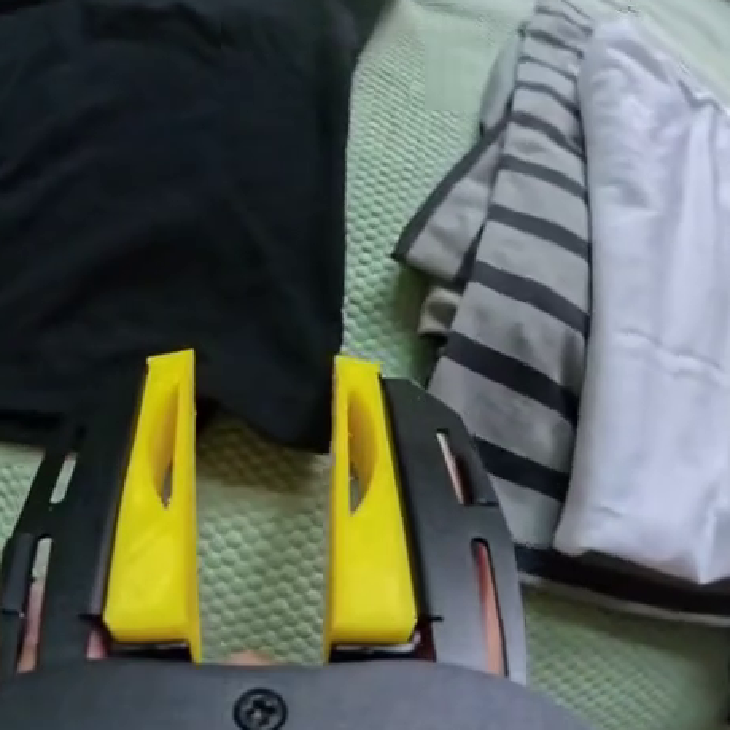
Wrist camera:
- closer to viewer the point at x=96, y=69 vs the point at x=48, y=406: the point at x=48, y=406
- camera-to-point at x=611, y=584 distance: 15.8 centimeters
- extra camera distance the point at x=563, y=244 compared to the point at x=671, y=431: 2.4 centimeters
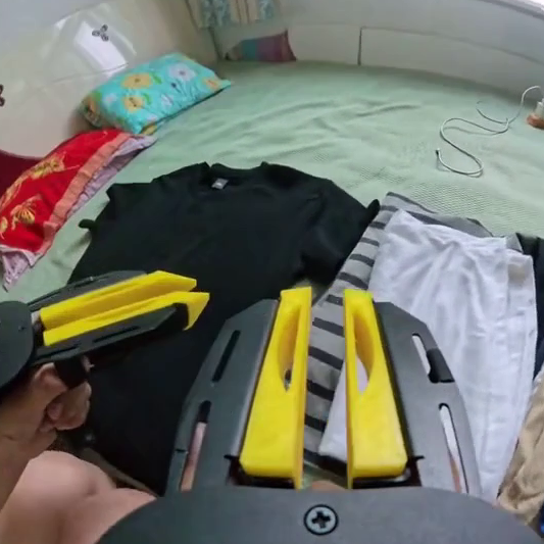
- closer to viewer the point at x=216, y=250 vs the point at x=387, y=326: the point at x=387, y=326
- camera-to-point at x=185, y=236 distance: 47.8 centimeters
- extra camera distance the point at x=94, y=401 compared to the point at x=157, y=468: 6.5 centimeters
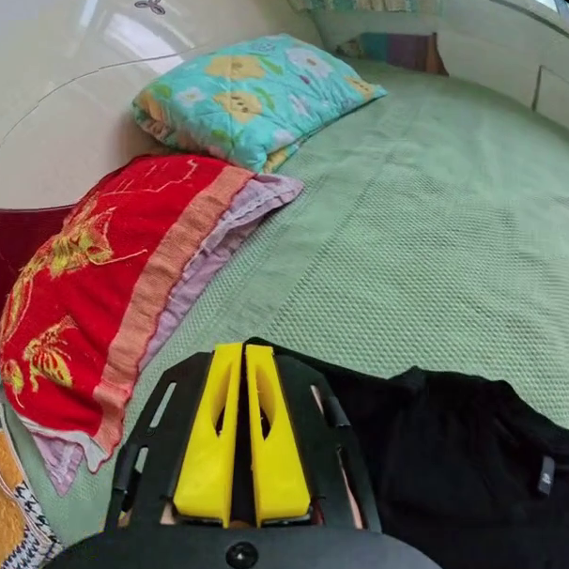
- closer to viewer the point at x=438, y=429 vs the point at x=48, y=248: the point at x=438, y=429
- camera-to-point at x=60, y=425 distance: 22.7 centimeters
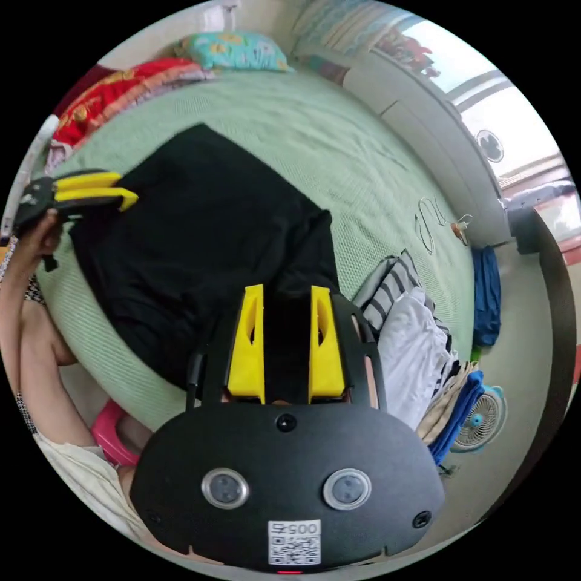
- closer to viewer the point at x=428, y=257 vs the point at x=152, y=379: the point at x=152, y=379
- camera-to-point at x=391, y=206 distance: 34.1 centimeters
